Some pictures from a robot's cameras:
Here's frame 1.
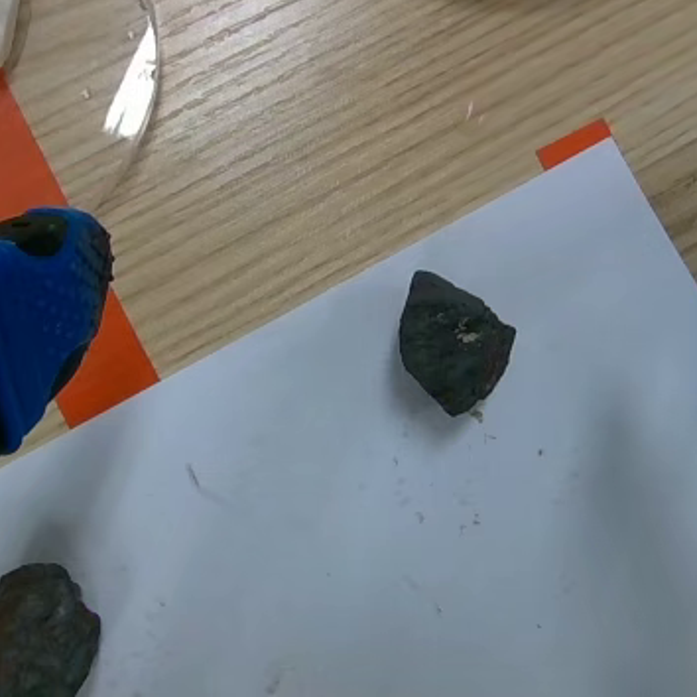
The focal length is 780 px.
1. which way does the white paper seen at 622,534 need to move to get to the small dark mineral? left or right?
left
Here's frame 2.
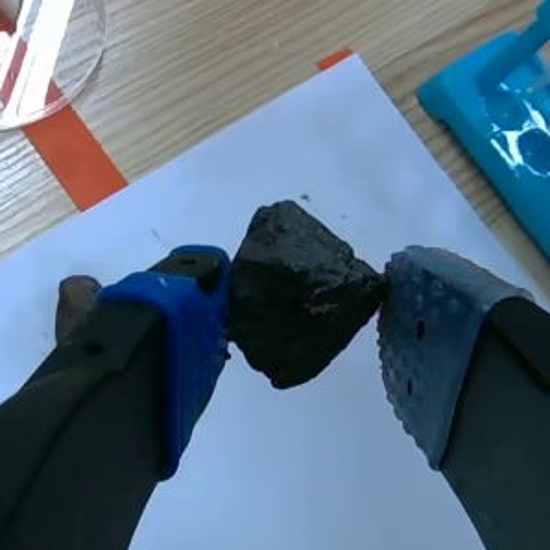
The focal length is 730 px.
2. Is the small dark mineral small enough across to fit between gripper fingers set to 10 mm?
no
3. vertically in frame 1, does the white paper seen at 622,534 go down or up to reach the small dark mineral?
up
